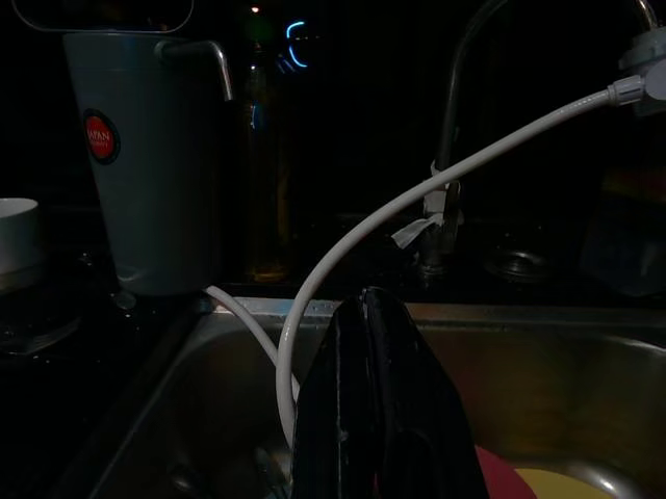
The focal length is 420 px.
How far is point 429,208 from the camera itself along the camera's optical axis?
44.7cm

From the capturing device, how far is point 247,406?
0.44 metres

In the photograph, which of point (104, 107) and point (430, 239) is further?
point (430, 239)

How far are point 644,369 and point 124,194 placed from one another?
530 millimetres

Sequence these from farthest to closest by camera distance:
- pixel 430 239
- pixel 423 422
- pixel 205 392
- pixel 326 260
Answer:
1. pixel 430 239
2. pixel 205 392
3. pixel 326 260
4. pixel 423 422

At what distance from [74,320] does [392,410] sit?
39.1 cm

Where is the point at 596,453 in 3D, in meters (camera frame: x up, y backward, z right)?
(-0.230, -0.459, 0.289)

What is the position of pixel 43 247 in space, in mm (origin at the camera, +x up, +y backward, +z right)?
(-6, -448, -306)

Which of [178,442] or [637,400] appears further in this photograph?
[637,400]

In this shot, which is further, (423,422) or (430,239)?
(430,239)

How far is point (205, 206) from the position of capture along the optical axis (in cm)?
41.8

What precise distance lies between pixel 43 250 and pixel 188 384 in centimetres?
22.3

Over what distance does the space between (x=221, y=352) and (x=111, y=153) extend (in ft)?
0.69

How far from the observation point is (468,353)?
0.44m

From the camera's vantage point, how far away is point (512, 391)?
454mm

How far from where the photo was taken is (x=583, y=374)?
1.445 ft

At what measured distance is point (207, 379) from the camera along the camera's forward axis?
407mm

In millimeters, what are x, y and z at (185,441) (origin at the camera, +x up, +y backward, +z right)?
(-177, -375, -130)

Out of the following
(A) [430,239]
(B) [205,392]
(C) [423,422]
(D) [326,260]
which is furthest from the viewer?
(A) [430,239]

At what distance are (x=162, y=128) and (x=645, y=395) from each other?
527mm

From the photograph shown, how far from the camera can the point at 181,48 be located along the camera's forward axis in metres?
0.32

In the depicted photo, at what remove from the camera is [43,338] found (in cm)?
35.0

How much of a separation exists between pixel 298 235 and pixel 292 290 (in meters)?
0.07
